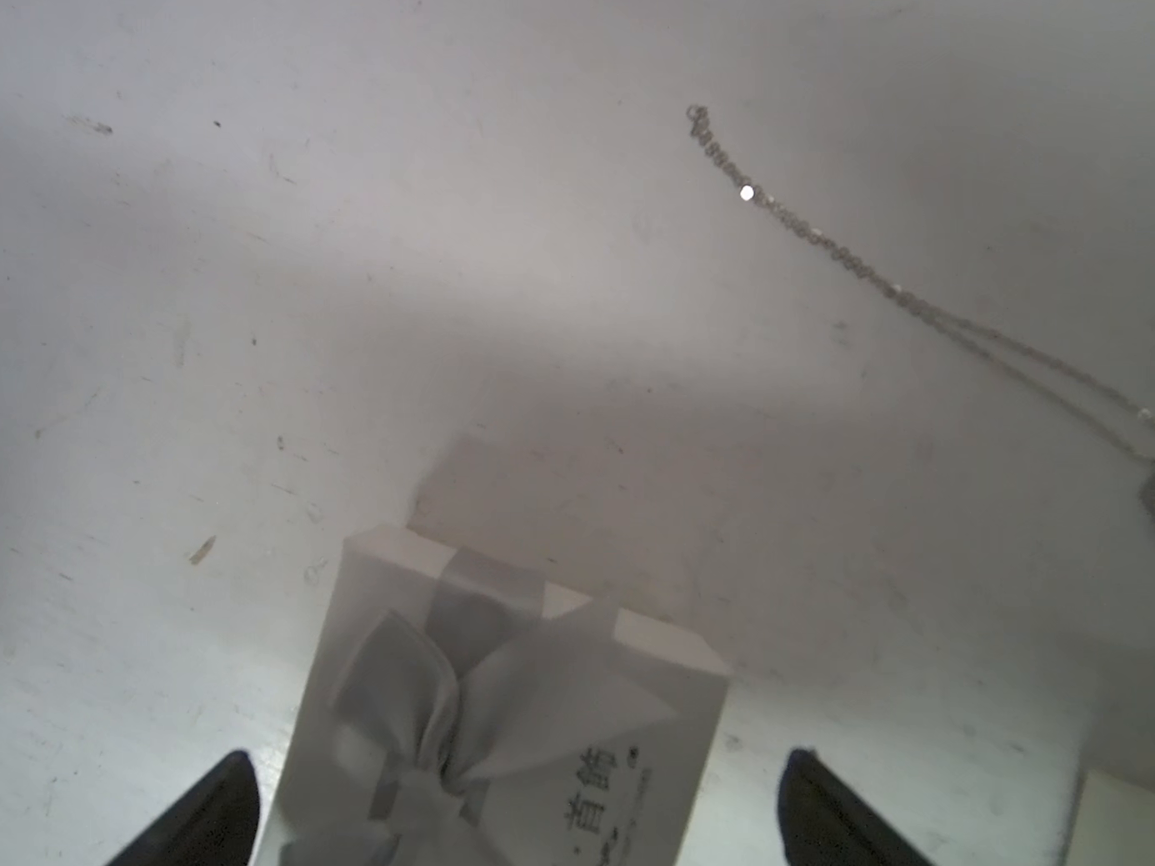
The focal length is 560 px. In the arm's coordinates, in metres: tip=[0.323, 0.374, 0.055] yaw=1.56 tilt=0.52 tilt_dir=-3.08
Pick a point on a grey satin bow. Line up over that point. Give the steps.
Grey satin bow: at (502, 744)
Going straight down, the gripper lands at: (523, 766)
Error right in the image ≈ -0.004 m
Error up in the image ≈ 0.004 m
Image right, in the arm's axes = (cos(yaw), sin(yaw)) = (cos(1.56), sin(1.56)) = (0.011, 1.000)
Image up, in the arm's axes = (-sin(yaw), cos(yaw)) = (-1.000, 0.011)
Move = error right × image right + error up × image up = -0.004 × (0.011, 1.000) + 0.004 × (-1.000, 0.011) = (-0.004, -0.004) m
Goal = tip + move = (0.323, 0.374) + (-0.004, -0.004) = (0.319, 0.370) m
Length of the move = √((-0.004)² + (-0.004)²) = 0.006 m
Lined up to begin with (within 0.02 m)? 0.006 < 0.02, so yes
